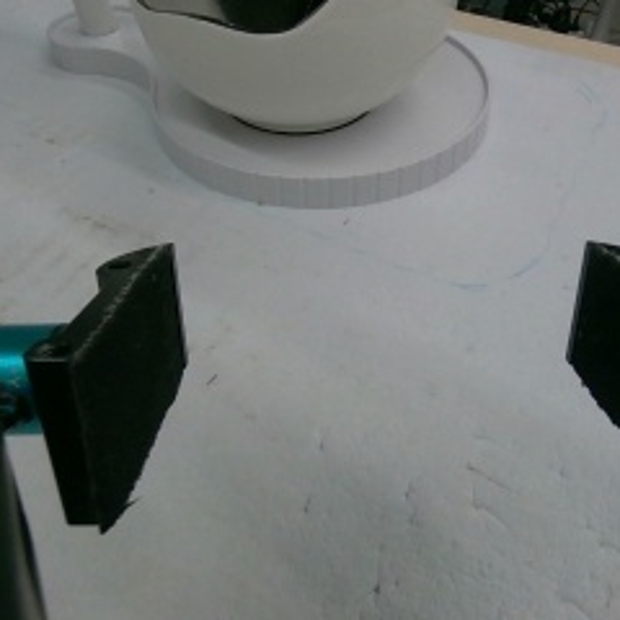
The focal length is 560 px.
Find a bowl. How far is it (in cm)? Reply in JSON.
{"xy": [295, 65], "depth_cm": 19.7}
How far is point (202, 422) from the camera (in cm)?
17.1
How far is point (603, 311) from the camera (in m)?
0.10
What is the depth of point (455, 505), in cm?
15.3
